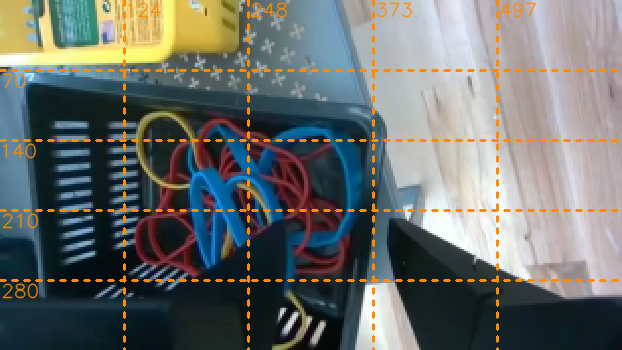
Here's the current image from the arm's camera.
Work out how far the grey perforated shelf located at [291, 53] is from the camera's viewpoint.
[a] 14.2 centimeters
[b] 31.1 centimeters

[a]

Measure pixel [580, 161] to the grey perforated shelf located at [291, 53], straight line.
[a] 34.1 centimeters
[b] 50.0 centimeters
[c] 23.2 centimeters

[c]

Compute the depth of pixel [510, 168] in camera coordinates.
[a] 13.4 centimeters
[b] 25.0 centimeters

[b]

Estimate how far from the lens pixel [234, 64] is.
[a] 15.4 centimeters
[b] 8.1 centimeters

[a]

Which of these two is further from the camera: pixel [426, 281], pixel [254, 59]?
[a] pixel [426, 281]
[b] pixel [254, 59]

[b]

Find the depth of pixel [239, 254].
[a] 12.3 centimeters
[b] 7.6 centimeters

[b]

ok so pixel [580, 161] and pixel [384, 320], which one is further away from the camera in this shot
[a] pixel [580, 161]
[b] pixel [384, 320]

[b]

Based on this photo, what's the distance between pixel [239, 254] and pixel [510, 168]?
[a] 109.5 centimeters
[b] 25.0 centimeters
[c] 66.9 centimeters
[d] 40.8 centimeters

[b]

